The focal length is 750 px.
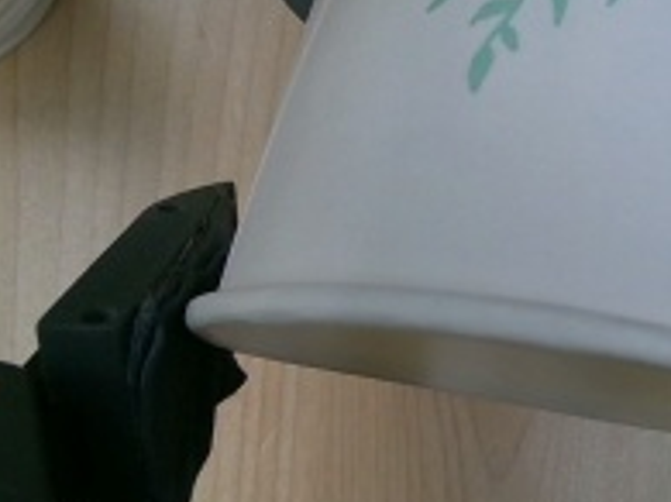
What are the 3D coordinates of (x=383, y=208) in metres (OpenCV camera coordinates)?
(0.004, -0.003, 0.059)

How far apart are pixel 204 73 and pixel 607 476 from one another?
0.14 m

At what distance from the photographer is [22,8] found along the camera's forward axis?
174mm

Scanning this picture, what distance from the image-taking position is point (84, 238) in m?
0.18

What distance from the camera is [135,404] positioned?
7.3cm

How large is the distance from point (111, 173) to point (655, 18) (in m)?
0.15

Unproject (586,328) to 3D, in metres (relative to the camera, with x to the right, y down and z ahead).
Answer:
(0.018, 0.005, 0.051)

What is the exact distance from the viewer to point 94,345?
7.0cm

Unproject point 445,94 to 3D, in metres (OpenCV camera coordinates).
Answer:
(0.009, -0.013, 0.061)

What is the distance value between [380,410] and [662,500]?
0.253 feet

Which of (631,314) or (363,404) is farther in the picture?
(363,404)

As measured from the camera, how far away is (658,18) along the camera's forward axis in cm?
6.1

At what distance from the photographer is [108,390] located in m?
0.07

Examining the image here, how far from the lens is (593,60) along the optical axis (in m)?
0.06

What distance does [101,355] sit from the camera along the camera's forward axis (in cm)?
7.1

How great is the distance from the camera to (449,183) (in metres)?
0.06

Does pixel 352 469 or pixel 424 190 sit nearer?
pixel 424 190

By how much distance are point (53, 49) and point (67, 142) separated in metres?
0.02

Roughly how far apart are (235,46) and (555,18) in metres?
0.14

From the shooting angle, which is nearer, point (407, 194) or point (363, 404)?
point (407, 194)
